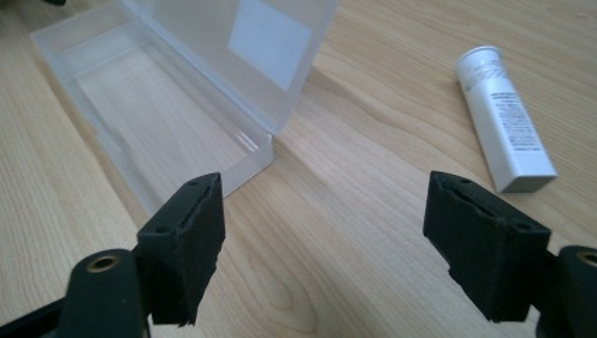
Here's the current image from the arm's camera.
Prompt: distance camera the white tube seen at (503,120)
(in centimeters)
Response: 15.6 centimeters

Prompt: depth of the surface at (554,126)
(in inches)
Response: 7.0 inches

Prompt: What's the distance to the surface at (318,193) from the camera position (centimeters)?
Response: 16.3 centimeters

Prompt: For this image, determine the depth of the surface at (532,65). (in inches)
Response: 8.2 inches

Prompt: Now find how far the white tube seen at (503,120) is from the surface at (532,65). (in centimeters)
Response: 8.9 centimeters

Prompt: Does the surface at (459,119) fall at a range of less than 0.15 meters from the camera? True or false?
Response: False

